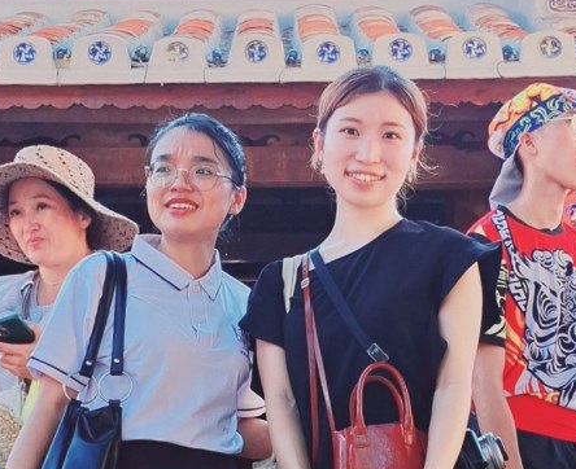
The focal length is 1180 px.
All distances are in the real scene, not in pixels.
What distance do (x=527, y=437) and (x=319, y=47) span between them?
2266 mm

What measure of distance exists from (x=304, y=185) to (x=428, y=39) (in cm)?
126

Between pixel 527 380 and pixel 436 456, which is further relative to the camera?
pixel 527 380

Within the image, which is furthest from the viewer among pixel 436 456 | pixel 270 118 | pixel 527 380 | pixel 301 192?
pixel 301 192

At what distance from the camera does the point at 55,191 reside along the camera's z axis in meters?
3.00

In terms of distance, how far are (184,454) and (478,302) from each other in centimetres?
62

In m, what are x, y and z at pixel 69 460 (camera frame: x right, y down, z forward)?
(-0.40, 0.41, 2.13)

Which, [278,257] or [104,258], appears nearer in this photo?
[104,258]

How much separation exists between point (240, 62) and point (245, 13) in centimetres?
138

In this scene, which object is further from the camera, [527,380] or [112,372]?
[527,380]

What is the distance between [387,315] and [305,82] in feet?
8.58

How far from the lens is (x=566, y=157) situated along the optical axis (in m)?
2.96

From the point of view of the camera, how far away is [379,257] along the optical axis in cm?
225

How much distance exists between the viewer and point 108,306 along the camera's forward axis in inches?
90.9

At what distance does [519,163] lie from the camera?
10.1ft

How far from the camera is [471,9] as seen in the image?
19.0ft

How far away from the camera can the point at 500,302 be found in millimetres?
2628

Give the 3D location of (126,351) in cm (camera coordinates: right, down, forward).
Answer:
(-31, 23, 228)

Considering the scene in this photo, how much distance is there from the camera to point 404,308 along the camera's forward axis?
2.15m

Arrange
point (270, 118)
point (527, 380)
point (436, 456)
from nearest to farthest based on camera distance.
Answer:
point (436, 456), point (527, 380), point (270, 118)

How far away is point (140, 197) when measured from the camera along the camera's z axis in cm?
655

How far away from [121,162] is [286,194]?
147 cm

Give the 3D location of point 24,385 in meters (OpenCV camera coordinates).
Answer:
(-0.61, 0.35, 2.72)
